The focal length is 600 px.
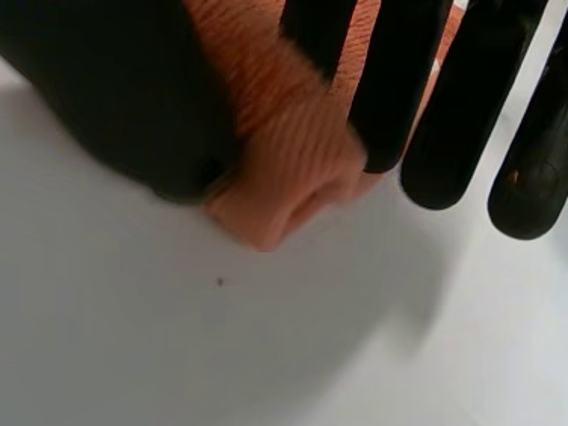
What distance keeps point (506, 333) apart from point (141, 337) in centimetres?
10.9

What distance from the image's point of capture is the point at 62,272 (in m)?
0.106

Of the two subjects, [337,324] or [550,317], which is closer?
[337,324]

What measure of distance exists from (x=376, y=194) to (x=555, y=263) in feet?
0.281

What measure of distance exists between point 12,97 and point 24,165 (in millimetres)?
16

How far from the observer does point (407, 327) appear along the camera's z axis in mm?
146

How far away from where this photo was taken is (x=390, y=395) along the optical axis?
13.1 cm

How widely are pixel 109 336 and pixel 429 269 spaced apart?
93 millimetres

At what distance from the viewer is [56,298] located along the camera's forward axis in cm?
10.3

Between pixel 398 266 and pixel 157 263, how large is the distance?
68 millimetres

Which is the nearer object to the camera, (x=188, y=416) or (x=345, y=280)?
(x=188, y=416)

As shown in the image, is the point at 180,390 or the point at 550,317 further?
the point at 550,317

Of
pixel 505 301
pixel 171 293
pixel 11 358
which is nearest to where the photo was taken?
pixel 11 358

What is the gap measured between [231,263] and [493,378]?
7.9 cm

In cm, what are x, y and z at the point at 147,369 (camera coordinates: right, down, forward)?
(-2.3, 2.7, 10.5)

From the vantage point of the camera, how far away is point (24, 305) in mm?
99

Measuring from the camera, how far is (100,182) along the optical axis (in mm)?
120

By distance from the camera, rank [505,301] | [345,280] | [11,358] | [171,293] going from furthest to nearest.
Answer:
[505,301] → [345,280] → [171,293] → [11,358]

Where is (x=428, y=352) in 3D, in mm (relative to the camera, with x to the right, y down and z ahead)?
(36, 35, 145)

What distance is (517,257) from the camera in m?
0.196

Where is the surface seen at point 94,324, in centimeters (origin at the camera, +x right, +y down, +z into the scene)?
(-3.2, 1.9, 10.4)

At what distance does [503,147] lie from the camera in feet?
0.795

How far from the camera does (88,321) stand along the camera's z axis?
4.08 inches
